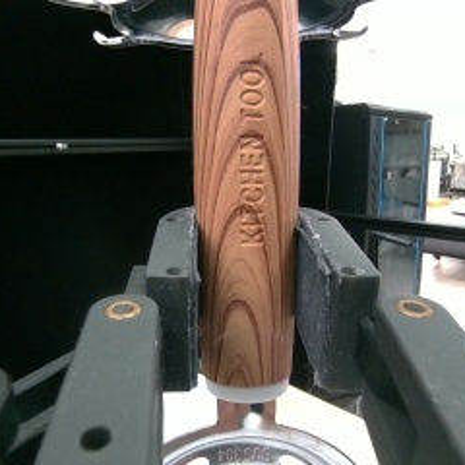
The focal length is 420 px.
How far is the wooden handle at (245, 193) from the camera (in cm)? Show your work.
True size ≈ 2.4 cm
Opposite edges: (196, 193), (297, 193)
Apparent size = 297 - 196 = 101 px
Distance = focal length * true size / apparent size = 420 * 2.4 / 101 = 10.0 cm
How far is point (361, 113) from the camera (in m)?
1.48
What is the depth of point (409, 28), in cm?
432.8
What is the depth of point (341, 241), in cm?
9.0
